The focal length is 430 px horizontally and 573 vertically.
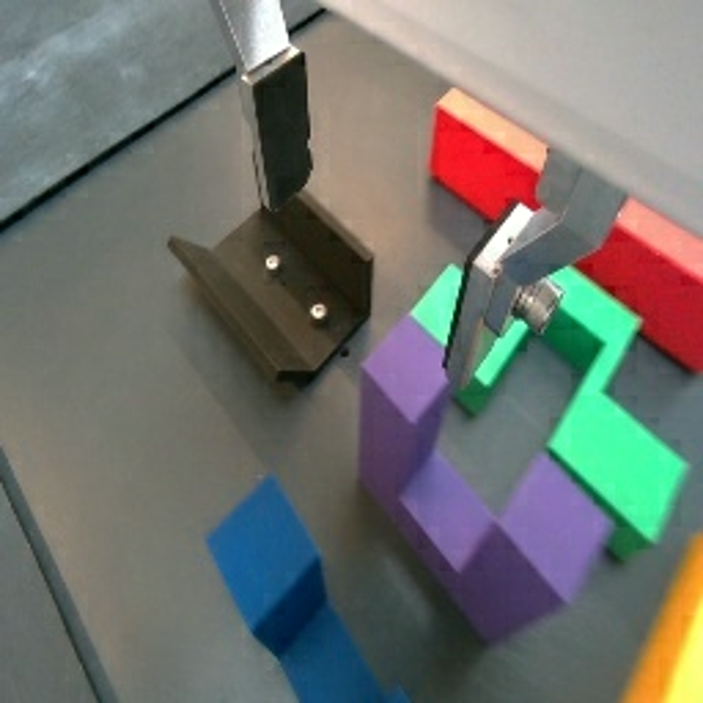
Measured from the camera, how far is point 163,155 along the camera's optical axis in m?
0.40

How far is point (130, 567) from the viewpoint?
0.25m

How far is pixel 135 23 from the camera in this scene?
0.40 metres

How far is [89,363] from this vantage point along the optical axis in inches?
12.04

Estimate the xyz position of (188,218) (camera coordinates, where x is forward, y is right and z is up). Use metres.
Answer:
(0.364, -0.133, 0.085)

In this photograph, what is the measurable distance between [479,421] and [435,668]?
115mm

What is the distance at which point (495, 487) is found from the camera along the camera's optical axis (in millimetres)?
263

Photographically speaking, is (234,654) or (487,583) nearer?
(487,583)

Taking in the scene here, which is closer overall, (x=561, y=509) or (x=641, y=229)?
(x=561, y=509)

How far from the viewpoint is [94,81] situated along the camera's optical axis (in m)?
0.39

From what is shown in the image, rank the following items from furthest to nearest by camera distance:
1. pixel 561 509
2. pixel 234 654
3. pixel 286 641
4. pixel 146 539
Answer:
pixel 146 539, pixel 234 654, pixel 286 641, pixel 561 509

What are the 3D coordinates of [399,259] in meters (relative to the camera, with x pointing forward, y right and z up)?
(0.340, 0.044, 0.055)

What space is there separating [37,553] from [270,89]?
0.823 feet

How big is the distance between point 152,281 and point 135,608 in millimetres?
182

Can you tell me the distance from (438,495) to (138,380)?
21.1 centimetres

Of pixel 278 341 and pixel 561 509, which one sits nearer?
pixel 561 509

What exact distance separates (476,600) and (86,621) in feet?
0.69

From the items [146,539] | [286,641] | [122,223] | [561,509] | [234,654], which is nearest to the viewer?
[561,509]

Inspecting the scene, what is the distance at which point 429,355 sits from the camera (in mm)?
185

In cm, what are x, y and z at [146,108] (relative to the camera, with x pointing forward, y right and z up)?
(40.9, -18.9, 17.5)

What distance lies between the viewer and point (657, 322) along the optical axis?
0.950 ft

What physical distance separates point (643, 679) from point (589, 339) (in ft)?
0.47

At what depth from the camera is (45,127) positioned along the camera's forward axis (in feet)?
1.22
